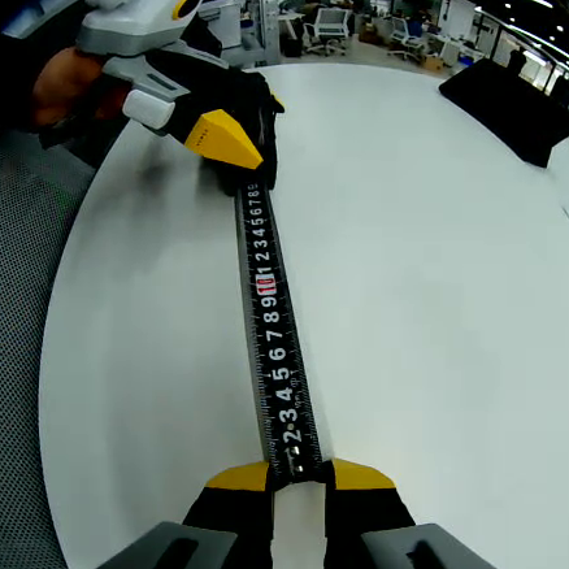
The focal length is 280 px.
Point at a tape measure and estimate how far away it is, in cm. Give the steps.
Position in the image: (281, 390)
Opposite edges: (248, 338), (297, 329)
Size in the image = √((297 − 248)² + (338 − 329)²) = 50 px
True size ≈ 2.3 cm
Distance = focal length × true size ÷ size in the image = 280 × 2.3 ÷ 50 = 12.9 cm
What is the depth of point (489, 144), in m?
0.226
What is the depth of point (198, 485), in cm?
12.2
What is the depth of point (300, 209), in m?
0.185
